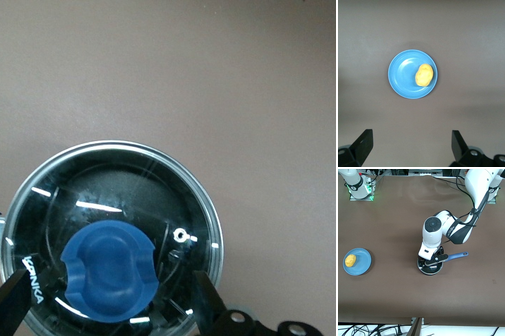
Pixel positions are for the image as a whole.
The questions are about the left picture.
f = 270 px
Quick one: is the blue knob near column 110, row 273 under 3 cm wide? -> no
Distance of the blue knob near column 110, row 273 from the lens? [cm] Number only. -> 16.4
